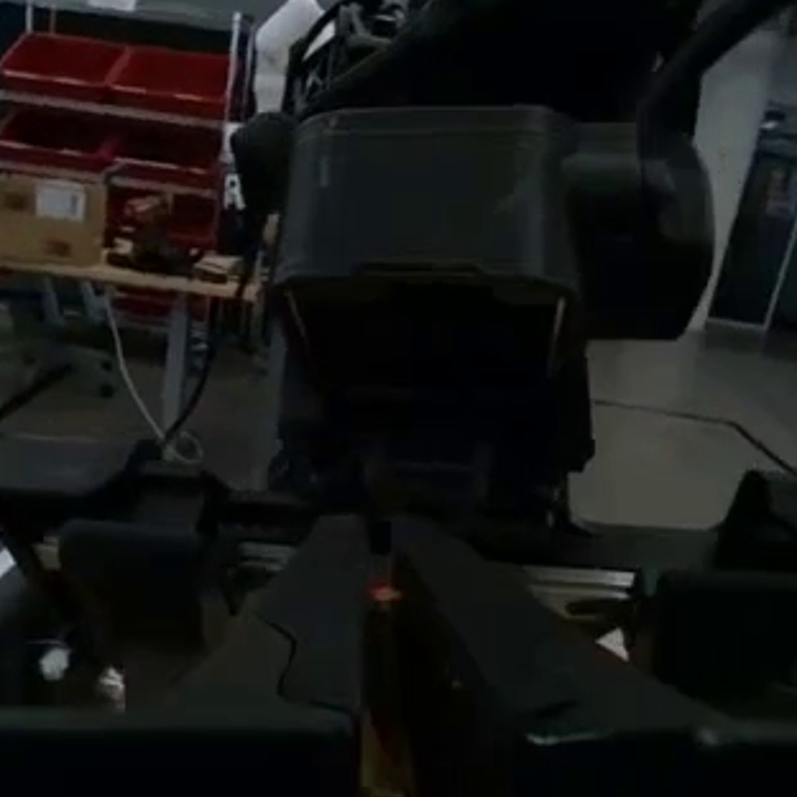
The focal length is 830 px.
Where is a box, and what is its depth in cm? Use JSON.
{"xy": [44, 213], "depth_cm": 273.1}
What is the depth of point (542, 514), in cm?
17.5
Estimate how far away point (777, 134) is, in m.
5.537
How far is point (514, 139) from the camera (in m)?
0.140
